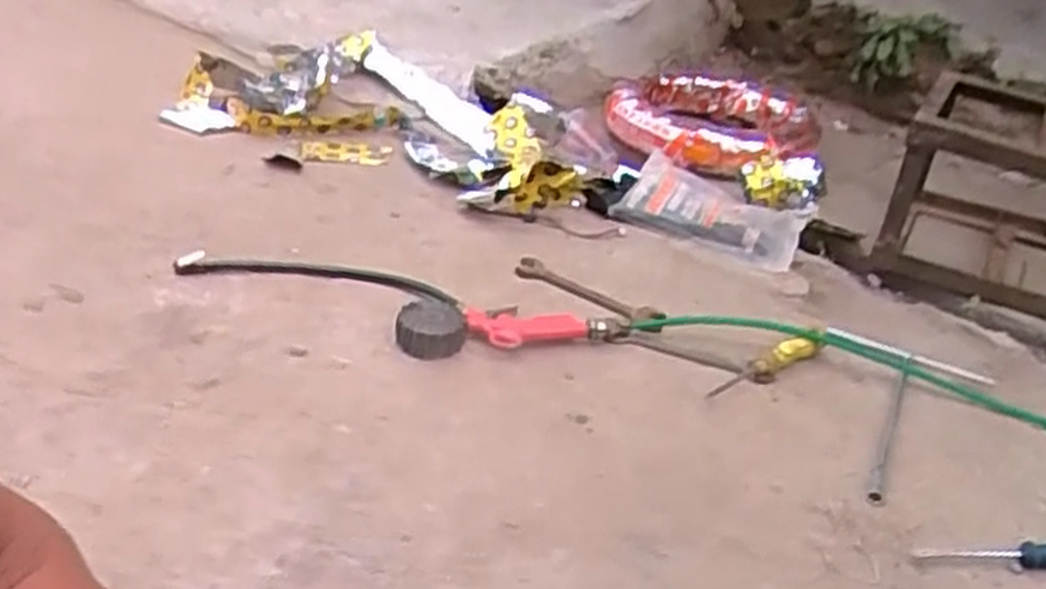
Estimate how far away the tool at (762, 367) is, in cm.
104.6
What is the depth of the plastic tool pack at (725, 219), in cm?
134.5
